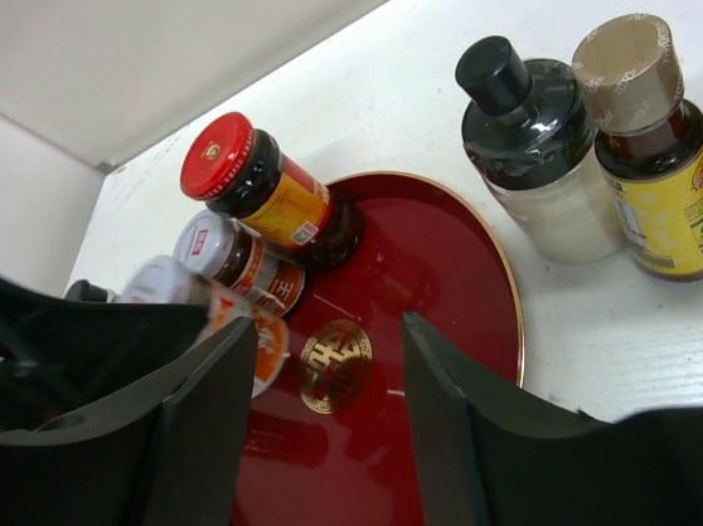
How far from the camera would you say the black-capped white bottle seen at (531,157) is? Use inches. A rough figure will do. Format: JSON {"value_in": 8}
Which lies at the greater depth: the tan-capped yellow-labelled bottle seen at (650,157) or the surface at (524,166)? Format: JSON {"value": "surface at (524,166)"}
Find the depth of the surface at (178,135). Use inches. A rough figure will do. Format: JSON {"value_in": 29}
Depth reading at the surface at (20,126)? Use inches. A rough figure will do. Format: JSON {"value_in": 33}
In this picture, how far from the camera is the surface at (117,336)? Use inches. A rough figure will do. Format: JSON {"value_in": 9}
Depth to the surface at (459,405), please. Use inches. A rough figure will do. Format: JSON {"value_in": 3}
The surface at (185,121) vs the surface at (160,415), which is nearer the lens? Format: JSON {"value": "surface at (160,415)"}
